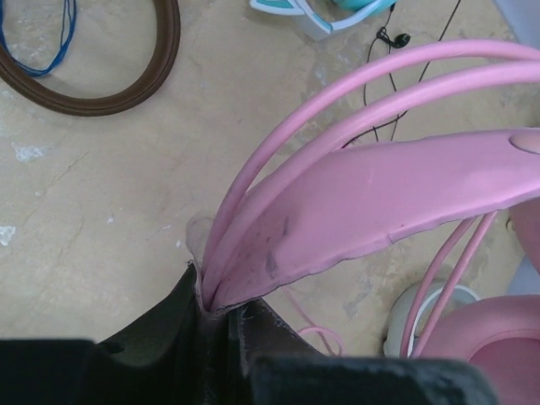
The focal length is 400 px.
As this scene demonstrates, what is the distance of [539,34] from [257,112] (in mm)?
463

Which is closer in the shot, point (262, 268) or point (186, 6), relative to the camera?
point (262, 268)

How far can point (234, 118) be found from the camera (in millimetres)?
398

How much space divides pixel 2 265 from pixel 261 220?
308mm

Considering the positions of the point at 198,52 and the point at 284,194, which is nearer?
the point at 284,194

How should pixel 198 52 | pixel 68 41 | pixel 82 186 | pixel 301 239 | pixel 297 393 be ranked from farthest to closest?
1. pixel 198 52
2. pixel 82 186
3. pixel 68 41
4. pixel 301 239
5. pixel 297 393

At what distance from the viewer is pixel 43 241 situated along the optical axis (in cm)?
33.0

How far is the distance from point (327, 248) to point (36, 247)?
31.7 centimetres

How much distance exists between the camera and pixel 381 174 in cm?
10.4

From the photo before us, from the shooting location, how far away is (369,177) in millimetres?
104

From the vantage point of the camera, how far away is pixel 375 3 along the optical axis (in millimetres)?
385

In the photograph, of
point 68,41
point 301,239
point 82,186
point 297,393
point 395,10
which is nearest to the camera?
point 297,393

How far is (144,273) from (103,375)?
1.213ft

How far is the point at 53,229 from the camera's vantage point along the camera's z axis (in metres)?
0.333

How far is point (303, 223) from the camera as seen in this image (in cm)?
10.1

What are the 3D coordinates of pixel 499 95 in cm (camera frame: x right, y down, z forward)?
(33.9, -15.8, 61.2)

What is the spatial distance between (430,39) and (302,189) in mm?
493

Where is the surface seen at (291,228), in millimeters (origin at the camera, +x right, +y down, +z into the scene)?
(5, 6, 101)

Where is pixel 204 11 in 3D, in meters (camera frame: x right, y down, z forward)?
(-0.060, -0.173, 0.360)

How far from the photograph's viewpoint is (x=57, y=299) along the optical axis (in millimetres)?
347

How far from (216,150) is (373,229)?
12.41 inches

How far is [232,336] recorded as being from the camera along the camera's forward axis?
3.23 inches

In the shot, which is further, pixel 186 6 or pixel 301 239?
pixel 186 6
